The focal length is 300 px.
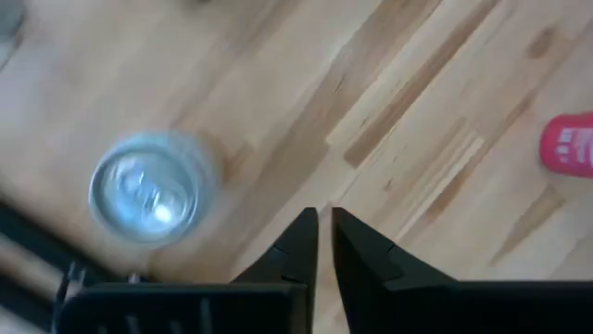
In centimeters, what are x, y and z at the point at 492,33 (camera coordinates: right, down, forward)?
(19.2, -13.5, 29.4)

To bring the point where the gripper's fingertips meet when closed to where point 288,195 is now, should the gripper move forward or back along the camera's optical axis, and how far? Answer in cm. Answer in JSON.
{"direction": "forward", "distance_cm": 18.5}

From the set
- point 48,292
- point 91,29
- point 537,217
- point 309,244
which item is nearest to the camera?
point 309,244

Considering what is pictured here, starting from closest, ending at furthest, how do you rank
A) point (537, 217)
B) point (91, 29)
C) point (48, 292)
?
point (91, 29), point (48, 292), point (537, 217)

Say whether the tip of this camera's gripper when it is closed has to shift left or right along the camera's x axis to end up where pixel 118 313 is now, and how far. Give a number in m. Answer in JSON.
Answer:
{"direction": "left", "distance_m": 0.032}

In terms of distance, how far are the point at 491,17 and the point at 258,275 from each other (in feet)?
1.144

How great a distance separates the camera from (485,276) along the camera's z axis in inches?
13.27

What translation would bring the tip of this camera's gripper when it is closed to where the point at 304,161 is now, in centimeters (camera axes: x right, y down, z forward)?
(-0.5, -2.7, 18.2)

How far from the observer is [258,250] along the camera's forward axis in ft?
0.982

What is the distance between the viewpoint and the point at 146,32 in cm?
25.5

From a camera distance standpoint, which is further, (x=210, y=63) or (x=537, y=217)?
(x=537, y=217)

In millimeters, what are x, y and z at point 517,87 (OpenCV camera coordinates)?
(226, -85, 306)

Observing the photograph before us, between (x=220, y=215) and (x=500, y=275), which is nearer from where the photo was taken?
(x=220, y=215)

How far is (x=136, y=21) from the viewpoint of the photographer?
0.253 meters

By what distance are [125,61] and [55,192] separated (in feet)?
0.437

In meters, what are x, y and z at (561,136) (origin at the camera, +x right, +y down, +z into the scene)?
(0.263, -0.033, 0.296)

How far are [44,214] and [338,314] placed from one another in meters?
0.300

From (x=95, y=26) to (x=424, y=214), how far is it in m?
0.353

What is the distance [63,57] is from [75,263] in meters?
0.177

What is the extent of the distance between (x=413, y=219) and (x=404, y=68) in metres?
0.154

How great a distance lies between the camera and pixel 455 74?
296mm

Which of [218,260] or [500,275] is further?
[500,275]

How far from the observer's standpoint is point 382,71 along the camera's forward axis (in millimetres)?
287

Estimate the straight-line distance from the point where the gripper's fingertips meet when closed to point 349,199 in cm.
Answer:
19.8

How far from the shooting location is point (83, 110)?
10.19 inches

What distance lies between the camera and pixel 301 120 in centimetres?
28.4

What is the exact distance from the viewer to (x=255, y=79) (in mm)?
273
